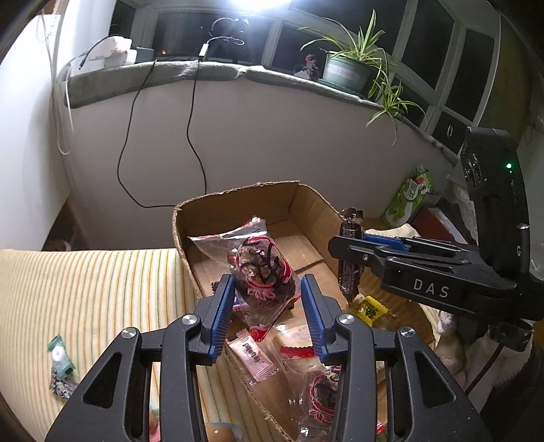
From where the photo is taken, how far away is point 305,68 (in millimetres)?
901

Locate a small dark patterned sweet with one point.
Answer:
(63,388)

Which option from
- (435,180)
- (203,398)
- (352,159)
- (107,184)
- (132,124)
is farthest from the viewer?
(435,180)

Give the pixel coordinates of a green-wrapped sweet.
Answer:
[60,359]

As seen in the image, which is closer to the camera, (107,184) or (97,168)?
(97,168)

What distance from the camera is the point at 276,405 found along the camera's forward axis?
13.0cm

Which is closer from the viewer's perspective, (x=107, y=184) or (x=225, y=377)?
(x=225, y=377)

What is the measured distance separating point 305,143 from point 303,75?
66.1 cm

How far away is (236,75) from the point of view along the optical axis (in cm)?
34.7

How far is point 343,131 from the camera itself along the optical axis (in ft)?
1.673

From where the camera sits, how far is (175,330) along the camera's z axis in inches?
2.66

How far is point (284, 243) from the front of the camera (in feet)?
0.863

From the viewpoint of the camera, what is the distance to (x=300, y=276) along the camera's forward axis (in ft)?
0.766

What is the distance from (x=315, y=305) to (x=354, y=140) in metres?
0.583

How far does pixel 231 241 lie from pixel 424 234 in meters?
0.868

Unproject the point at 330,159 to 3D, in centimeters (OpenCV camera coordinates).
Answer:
(18.1, -19.5, 57.1)

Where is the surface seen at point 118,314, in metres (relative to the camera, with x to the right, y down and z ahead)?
(-0.147, 0.086, 0.152)

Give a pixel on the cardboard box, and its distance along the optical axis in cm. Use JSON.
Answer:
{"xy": [238, 199], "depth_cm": 23.3}

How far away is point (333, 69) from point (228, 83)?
0.315 meters

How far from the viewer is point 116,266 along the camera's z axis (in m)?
0.186

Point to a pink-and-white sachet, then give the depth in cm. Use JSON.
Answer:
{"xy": [253, 357], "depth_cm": 15.6}
